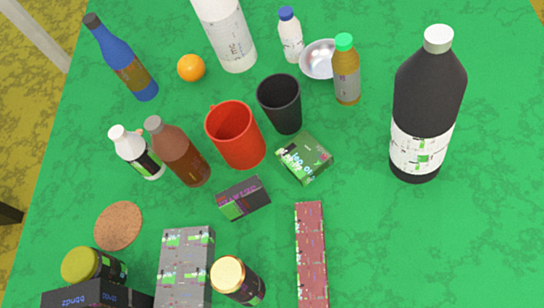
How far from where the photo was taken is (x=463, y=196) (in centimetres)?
66.5

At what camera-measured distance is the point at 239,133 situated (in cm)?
82.1

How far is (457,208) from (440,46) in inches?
12.62

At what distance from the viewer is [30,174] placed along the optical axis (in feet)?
6.558

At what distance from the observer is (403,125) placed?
0.561 meters

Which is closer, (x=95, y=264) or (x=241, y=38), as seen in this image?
(x=95, y=264)

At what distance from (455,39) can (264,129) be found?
435 mm

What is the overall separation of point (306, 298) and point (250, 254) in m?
0.134

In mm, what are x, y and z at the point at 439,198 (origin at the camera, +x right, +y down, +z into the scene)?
(281, 76, 671)

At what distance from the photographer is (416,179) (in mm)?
675

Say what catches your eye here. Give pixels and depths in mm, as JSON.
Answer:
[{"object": "box", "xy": [304, 157], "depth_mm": 733}, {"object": "bottle", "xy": [345, 70], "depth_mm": 709}]

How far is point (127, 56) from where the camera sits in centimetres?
82.1

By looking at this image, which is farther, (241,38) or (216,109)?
(241,38)

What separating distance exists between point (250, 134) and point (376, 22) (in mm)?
422

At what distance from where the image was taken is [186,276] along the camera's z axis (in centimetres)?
66.1

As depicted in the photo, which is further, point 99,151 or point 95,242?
point 99,151

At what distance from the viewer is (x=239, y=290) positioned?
0.552m

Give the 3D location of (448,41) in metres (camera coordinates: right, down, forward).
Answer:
(0.194, -0.124, 0.441)
